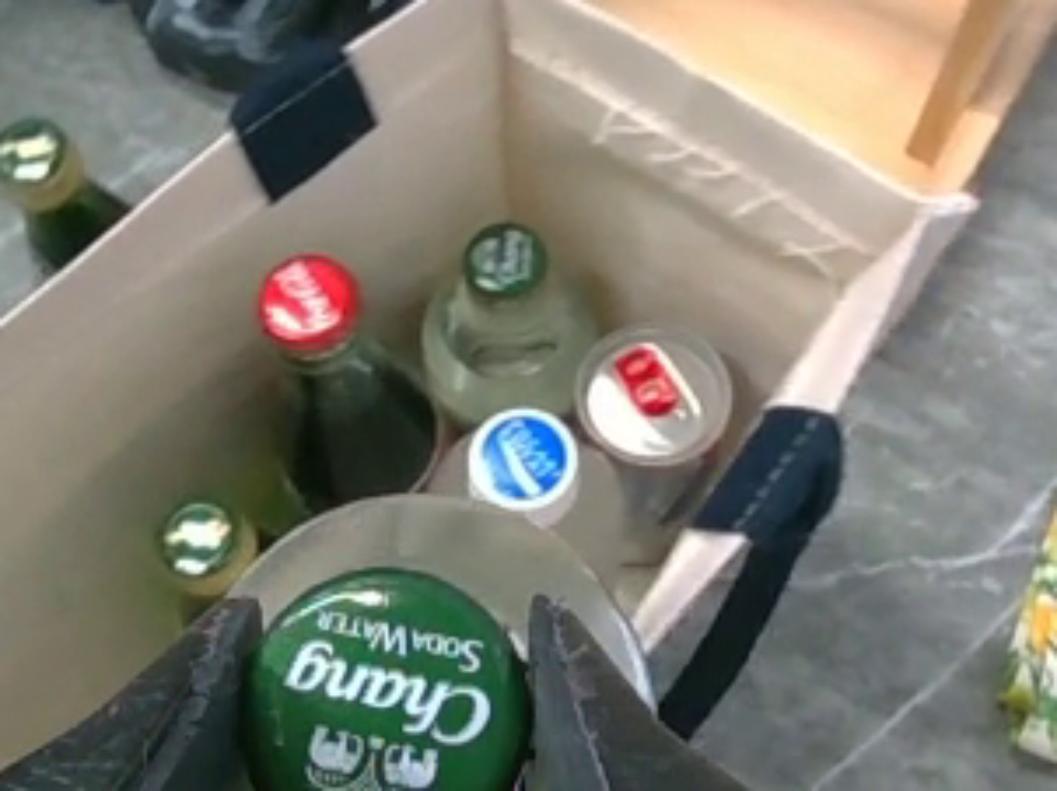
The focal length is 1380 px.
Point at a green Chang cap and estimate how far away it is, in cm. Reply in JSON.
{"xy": [355, 694], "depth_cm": 11.2}
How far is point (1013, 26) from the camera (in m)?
0.59
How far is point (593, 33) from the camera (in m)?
0.37
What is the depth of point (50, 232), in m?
0.48
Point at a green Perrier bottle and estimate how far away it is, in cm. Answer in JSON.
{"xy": [36, 162], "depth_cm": 44.8}
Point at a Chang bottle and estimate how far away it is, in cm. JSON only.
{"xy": [509, 330], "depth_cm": 46.3}
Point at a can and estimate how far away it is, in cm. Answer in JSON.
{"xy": [649, 383], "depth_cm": 46.4}
